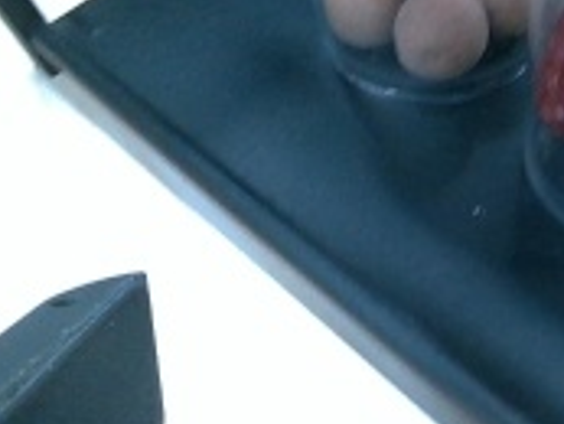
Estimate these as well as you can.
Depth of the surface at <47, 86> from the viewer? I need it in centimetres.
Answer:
23.8 centimetres
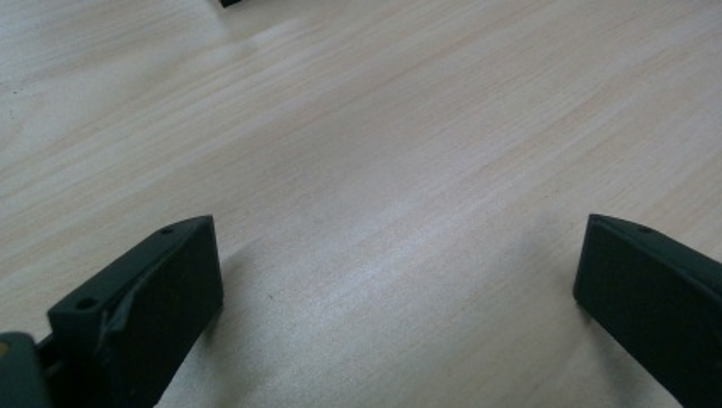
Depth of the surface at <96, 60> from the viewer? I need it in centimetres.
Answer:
13.9 centimetres
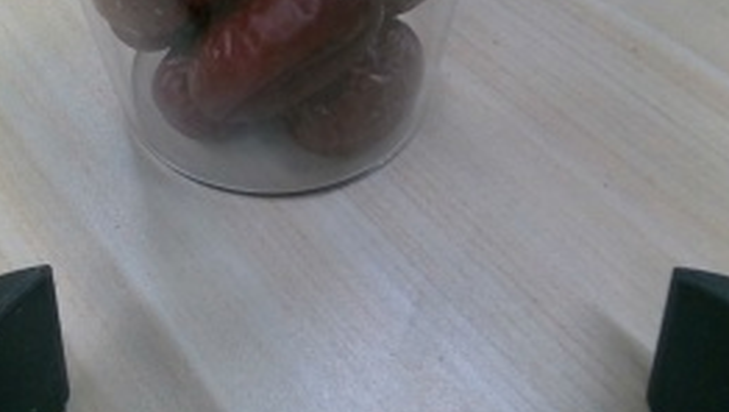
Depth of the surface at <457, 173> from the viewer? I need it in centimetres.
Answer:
11.9 centimetres
